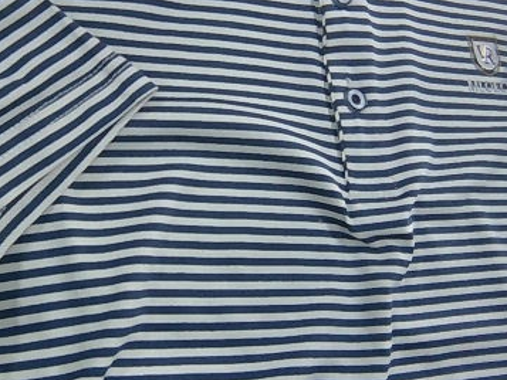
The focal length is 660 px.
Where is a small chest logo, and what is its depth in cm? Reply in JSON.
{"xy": [486, 54], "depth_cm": 35.5}
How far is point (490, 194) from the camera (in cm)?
32.8
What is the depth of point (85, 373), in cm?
23.3
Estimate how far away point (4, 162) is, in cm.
22.7
